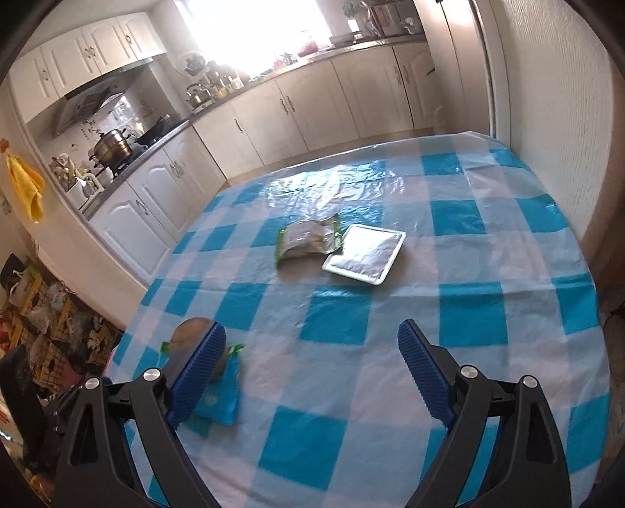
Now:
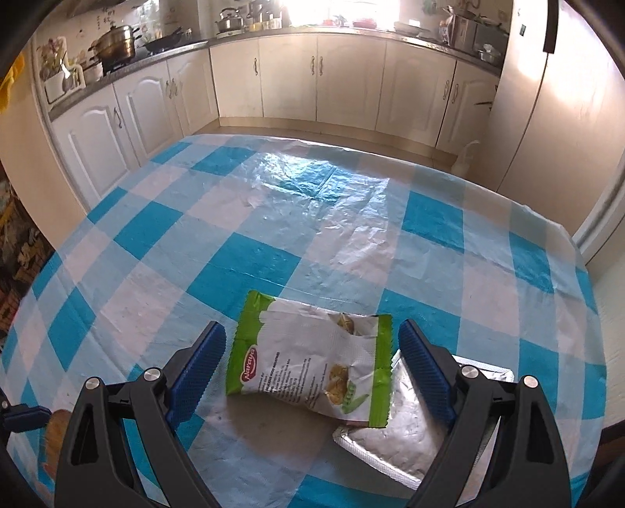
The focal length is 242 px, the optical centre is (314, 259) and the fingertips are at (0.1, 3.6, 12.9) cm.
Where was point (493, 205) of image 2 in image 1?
[406, 147]
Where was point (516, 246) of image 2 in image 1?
[428, 161]
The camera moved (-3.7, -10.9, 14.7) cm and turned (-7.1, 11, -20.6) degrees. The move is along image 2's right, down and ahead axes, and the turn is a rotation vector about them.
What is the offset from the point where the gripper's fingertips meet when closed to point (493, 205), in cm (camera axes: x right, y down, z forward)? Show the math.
Match in image 1: (406, 147)
Lens distortion: too large to triangulate
Depth ≈ 18.5 cm
Right of the camera ≈ 17.6 cm
Down from the camera ≈ -5.3 cm
From the fingertips = (right, down, depth) - fingertips = (17.6, -5.3, 18.5) - (0.1, 3.6, 12.9) = (17.5, -8.9, 5.6) cm
Between the fingers? no
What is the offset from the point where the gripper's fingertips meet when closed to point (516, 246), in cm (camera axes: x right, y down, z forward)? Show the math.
Match in image 1: (428, 161)
Lens distortion: too large to triangulate
Depth ≈ 16.3 cm
Right of the camera ≈ 18.6 cm
Down from the camera ≈ -1.1 cm
From the fingertips = (right, down, depth) - fingertips = (18.6, -1.1, 16.3) - (0.1, 3.6, 12.9) = (18.5, -4.7, 3.4) cm
Between the fingers? no
